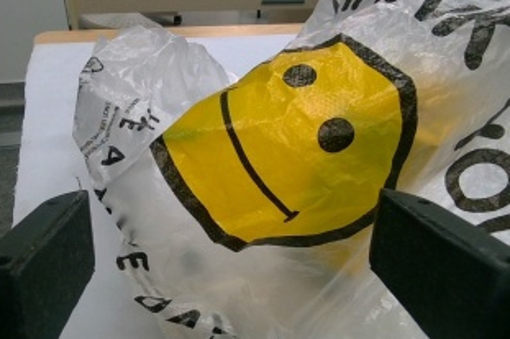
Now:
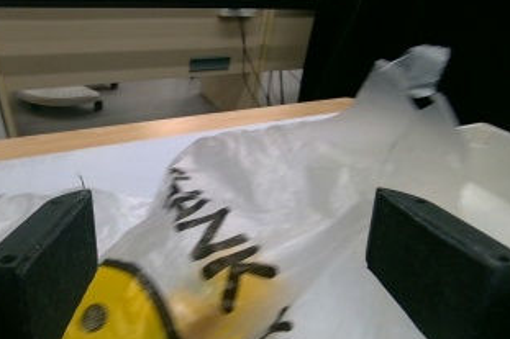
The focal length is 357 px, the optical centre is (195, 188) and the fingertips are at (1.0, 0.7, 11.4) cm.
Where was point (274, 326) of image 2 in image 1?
[484, 128]
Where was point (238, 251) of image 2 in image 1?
[476, 13]
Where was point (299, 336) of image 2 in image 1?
[509, 146]
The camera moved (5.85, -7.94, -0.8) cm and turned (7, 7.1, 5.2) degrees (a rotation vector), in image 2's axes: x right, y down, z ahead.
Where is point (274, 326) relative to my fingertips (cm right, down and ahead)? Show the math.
Match in image 1: (484, 128)
Lens distortion: small
Without the rotation = (484, 128) rotated by (-7, -7.1, -5.2) degrees = (409, 154)
Shift in y = 154 - 326 = -172 px
Pixels from centre = 154 - 188 = -34 px
Depth = (focal length * move down - pixels from centre * move ahead) / shift = (357 * (-7.94) - (-34) * (-0.8)) / (-172) = (-2834.58 - 27.2) / (-172) = -2861.78 / (-172) = 16.6 cm
Right of the camera = (x - centre x) * depth / focal length = (274 - 195) * 16.6 / 357 = 3.7 cm
Down from the camera = (y - centre y) * depth / focal length = (326 - 188) * 16.6 / 357 = 6.4 cm
From the fingertips = (right, down, depth) - fingertips = (3.7, 6.4, 16.6) - (1.0, 0.7, 11.4) = (2.7, 5.7, 5.2) cm
Would closing now pinch that exact spot? no
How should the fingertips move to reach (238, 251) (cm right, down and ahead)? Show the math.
Match in image 1: (476, 13)
Lens distortion: small
Without the rotation = (476, 13) rotated by (-7, -7.1, -5.2) degrees = (386, 56)
Shift in y = 56 - 251 = -195 px
Pixels from centre = 56 - 188 = -132 px
Depth = (focal length * move down - pixels from centre * move ahead) / shift = (357 * (-7.94) - (-132) * (-0.8)) / (-195) = (-2834.58 - 105.6) / (-195) = -2940.18 / (-195) = 15.1 cm
Right of the camera = (x - centre x) * depth / focal length = (238 - 195) * 15.1 / 357 = 1.8 cm
Down from the camera = (y - centre y) * depth / focal length = (251 - 188) * 15.1 / 357 = 2.7 cm
From the fingertips = (right, down, depth) - fingertips = (1.8, 2.7, 15.1) - (1.0, 0.7, 11.4) = (0.8, 2.0, 3.7) cm
Would closing now pinch that exact spot? no
